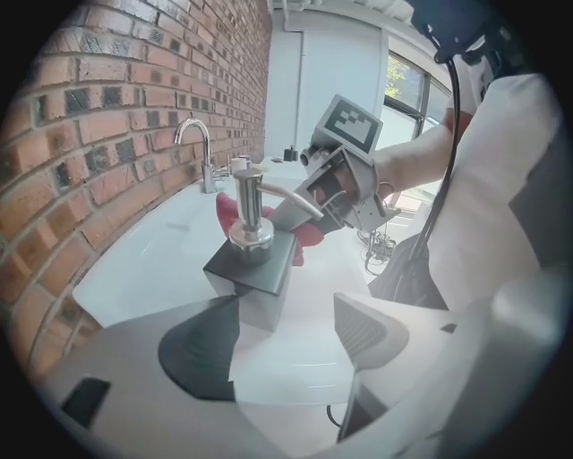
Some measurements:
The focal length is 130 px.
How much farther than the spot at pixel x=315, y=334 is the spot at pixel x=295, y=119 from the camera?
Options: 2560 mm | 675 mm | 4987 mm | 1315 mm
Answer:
1315 mm
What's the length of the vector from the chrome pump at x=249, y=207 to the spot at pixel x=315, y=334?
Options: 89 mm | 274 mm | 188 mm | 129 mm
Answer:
188 mm
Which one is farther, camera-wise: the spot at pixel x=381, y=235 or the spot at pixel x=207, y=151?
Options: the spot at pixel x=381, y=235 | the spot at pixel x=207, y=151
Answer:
the spot at pixel x=381, y=235
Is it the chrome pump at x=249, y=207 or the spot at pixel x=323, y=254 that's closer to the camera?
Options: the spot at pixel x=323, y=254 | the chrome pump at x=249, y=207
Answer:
the chrome pump at x=249, y=207
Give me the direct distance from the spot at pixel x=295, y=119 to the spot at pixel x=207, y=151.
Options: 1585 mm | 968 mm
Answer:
1585 mm
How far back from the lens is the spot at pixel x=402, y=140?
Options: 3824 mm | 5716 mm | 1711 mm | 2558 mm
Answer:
1711 mm
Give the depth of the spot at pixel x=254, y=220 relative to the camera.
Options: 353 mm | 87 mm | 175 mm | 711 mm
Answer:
87 mm
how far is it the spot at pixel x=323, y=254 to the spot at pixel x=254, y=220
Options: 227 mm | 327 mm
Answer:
227 mm
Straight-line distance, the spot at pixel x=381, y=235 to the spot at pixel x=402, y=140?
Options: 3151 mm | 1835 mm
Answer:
1835 mm
